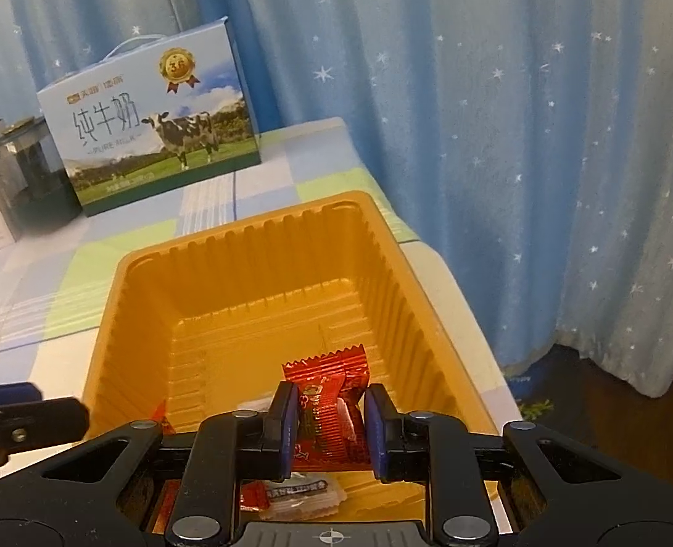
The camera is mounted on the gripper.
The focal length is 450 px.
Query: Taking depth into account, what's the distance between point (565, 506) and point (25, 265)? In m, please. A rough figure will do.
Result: 0.66
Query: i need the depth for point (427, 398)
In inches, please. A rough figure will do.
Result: 9
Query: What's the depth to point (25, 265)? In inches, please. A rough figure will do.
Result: 21
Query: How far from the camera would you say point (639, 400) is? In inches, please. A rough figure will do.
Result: 39
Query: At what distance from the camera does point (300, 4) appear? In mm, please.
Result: 657
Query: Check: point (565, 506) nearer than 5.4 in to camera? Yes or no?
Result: yes
